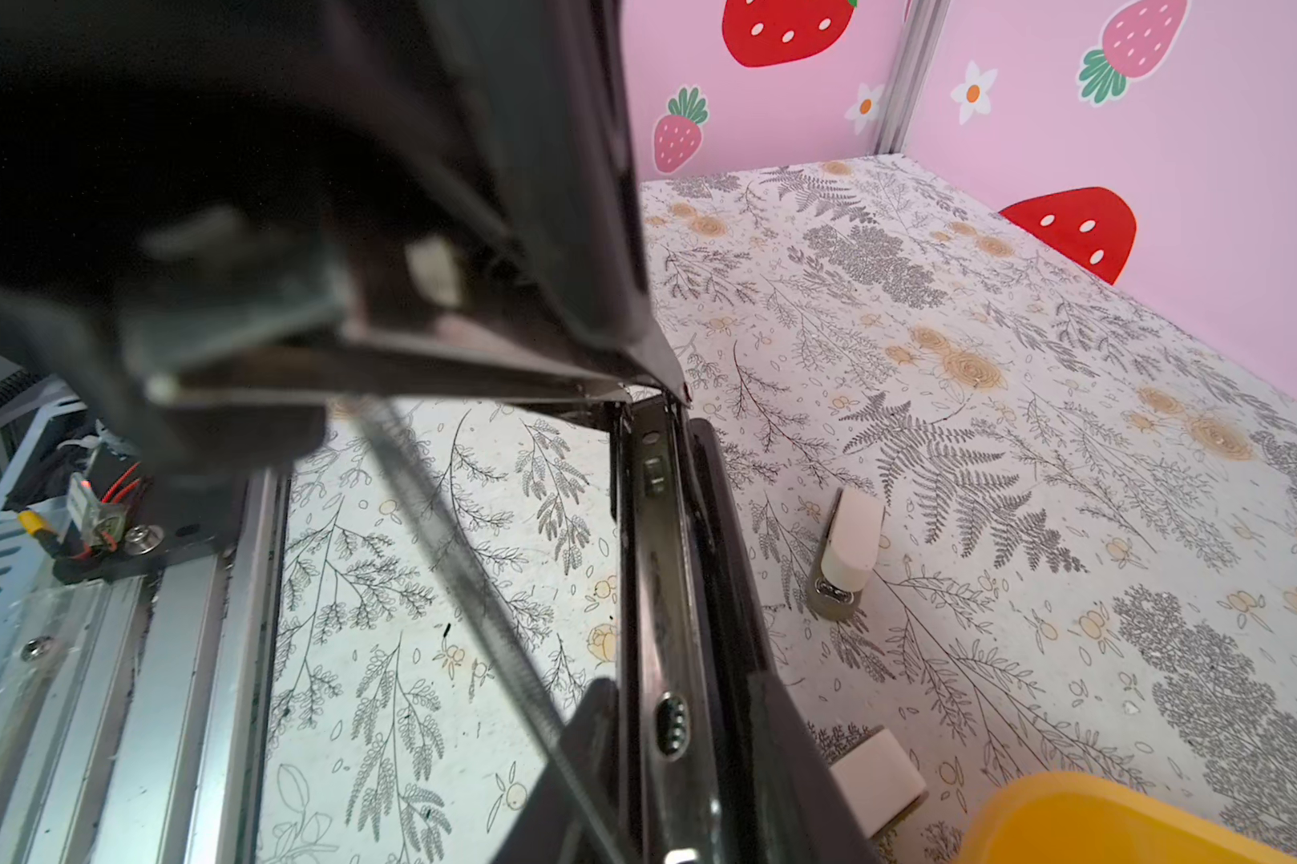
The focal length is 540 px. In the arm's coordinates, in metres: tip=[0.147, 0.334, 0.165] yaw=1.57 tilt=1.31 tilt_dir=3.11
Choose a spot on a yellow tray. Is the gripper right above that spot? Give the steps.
Yellow tray: pixel (1070, 835)
Going straight down, the gripper lands at: (678, 710)
Gap right in the picture ≈ 0.144 m
Gap up in the picture ≈ 0.006 m, ignoring height (the point only appears below the landing spot because of the viewpoint)
Picture right, in the arm's axes = (cos(yaw), sin(yaw)) = (cos(1.57), sin(1.57)) = (0.001, 1.000)
Picture up, in the arm's axes = (-sin(yaw), cos(yaw)) = (-1.000, 0.001)
Move = gap right · picture right + gap up · picture up = 0.144 · (0.001, 1.000) + 0.006 · (-1.000, 0.001) = (-0.006, 0.144) m
Target = tip + move = (0.147, 0.334) + (-0.006, 0.144) = (0.141, 0.478) m
Length of the move = √((-0.006)² + 0.144²) = 0.144 m
Lined up (within 0.02 m)? 0.144 ≥ 0.02, so no
